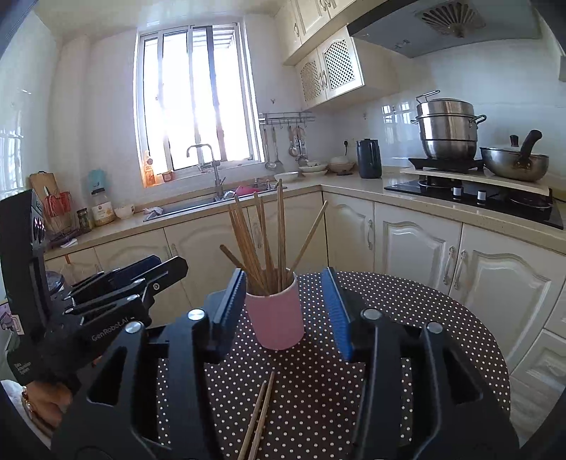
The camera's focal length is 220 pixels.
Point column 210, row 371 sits 25 centimeters from the camera.
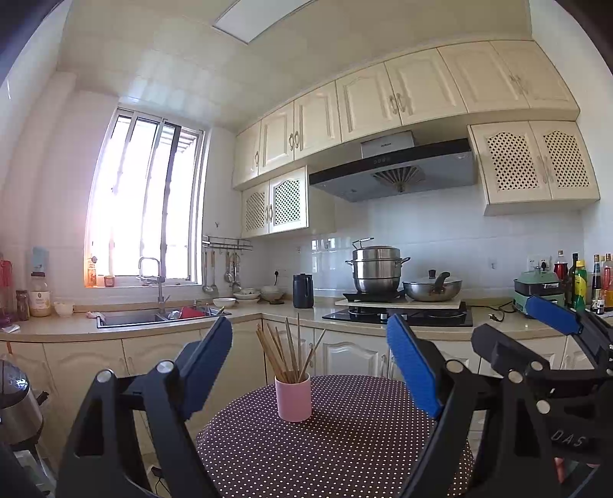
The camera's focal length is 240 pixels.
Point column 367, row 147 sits 121 centimeters from the camera.
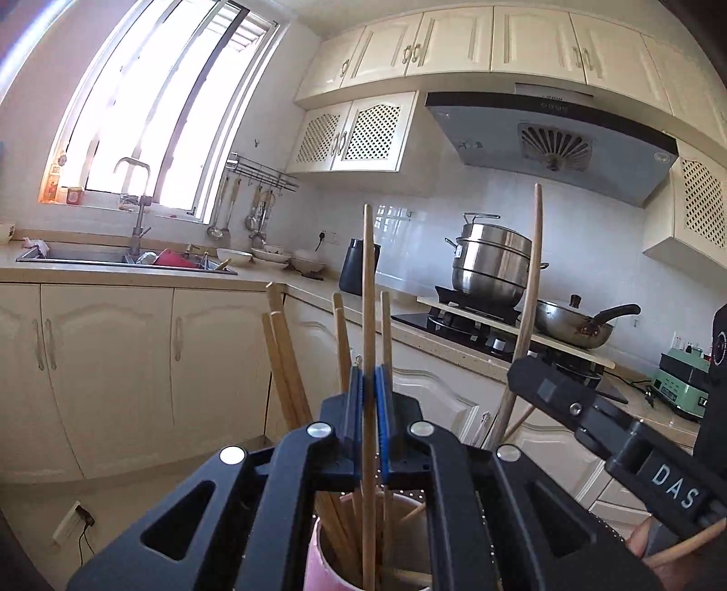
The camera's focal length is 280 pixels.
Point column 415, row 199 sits 135 centimeters from the camera.
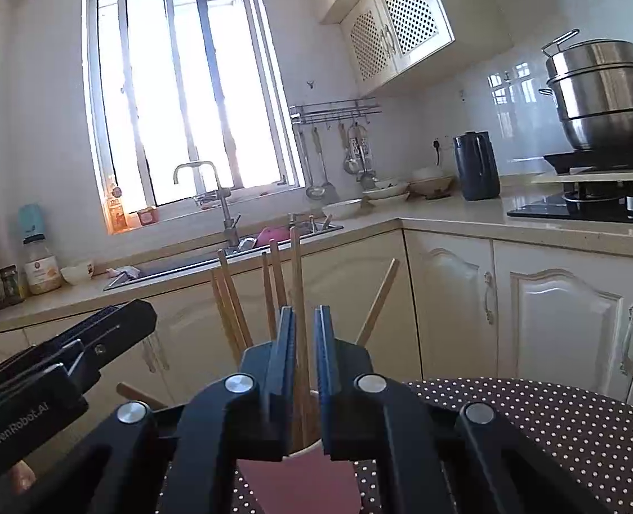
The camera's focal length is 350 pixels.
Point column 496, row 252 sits 73 centimeters from the camera.
